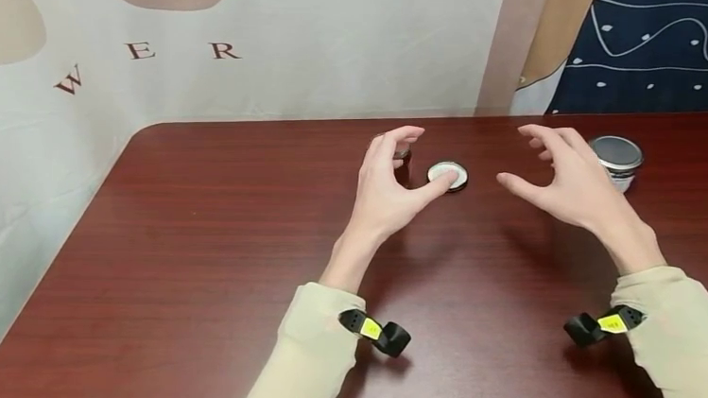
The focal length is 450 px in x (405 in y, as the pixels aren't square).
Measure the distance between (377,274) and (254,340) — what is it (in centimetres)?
15.7

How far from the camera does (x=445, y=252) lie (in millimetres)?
542

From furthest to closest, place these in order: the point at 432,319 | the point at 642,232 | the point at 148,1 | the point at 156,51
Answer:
1. the point at 156,51
2. the point at 148,1
3. the point at 432,319
4. the point at 642,232

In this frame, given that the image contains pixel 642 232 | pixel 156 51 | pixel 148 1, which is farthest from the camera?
pixel 156 51

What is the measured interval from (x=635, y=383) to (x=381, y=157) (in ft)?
1.114

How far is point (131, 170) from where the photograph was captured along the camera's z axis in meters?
0.686

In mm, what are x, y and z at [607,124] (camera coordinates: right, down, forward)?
(384, -124, 650)

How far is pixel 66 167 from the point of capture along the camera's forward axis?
627 millimetres

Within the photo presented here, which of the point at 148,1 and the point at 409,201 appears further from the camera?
the point at 148,1

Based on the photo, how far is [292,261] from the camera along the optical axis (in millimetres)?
558

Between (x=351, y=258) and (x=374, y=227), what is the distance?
0.039 metres

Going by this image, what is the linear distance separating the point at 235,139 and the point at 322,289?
41.1 centimetres

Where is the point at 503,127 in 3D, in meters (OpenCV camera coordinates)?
(0.233, -0.122, 0.674)

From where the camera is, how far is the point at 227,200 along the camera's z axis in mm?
633

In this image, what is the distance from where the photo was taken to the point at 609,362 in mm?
447

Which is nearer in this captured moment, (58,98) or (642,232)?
(642,232)

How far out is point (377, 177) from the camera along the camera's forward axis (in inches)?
17.48

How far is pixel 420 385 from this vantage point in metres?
0.454

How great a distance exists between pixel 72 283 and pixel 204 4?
0.415m

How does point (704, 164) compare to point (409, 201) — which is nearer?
point (409, 201)

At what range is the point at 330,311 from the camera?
0.400 metres

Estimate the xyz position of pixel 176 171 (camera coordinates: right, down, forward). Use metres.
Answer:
(-0.265, -0.047, 0.675)

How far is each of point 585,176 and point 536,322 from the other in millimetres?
180
